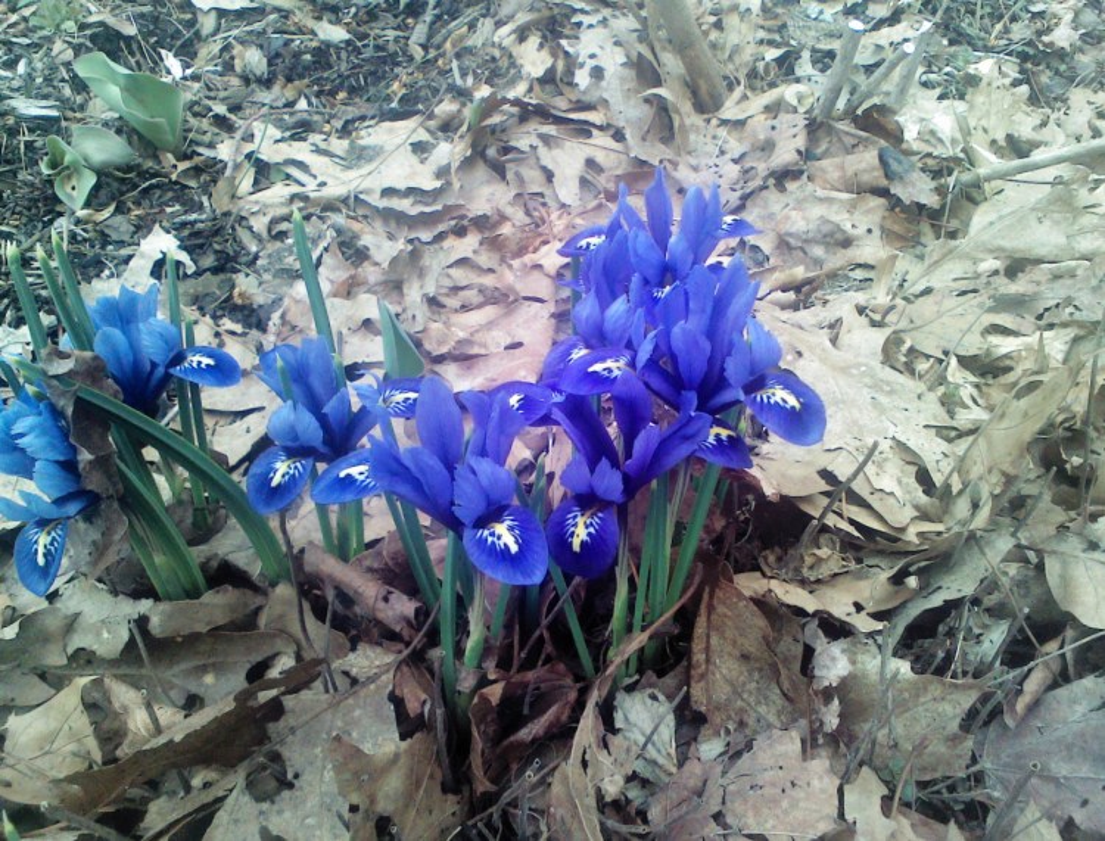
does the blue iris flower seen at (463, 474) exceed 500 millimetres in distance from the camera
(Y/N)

N

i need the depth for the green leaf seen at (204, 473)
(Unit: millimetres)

397

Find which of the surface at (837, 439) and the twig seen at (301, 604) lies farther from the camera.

surface at (837, 439)

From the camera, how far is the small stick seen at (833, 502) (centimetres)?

42.9

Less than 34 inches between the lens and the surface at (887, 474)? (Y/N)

Y

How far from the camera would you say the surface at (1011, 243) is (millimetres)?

598

